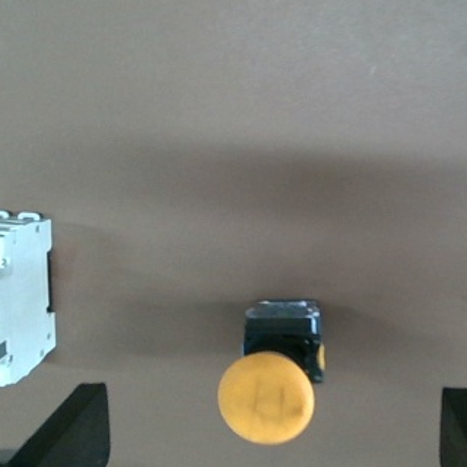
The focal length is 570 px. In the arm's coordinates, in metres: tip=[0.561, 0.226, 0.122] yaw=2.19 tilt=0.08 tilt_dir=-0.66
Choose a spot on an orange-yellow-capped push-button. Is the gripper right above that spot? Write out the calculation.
Orange-yellow-capped push-button: pixel (270, 381)
Going straight down, the gripper lands at: (313, 275)
Offset right in the image ≈ -0.012 m
Offset up in the image ≈ -0.023 m
Image right, in the arm's axes = (cos(yaw), sin(yaw)) = (cos(2.19), sin(2.19)) = (-0.580, 0.814)
Image up, in the arm's axes = (-sin(yaw), cos(yaw)) = (-0.814, -0.580)
Move = offset right × image right + offset up × image up = -0.012 × (-0.580, 0.814) + (-0.023) × (-0.814, -0.580) = (0.026, 0.004) m
Target = tip + move = (0.561, 0.226) + (0.026, 0.004) = (0.587, 0.230) m
Distance to move = √(0.026² + 0.004²) = 0.026 m
Lined up (within 0.02 m)? 0.026 ≥ 0.02, so no
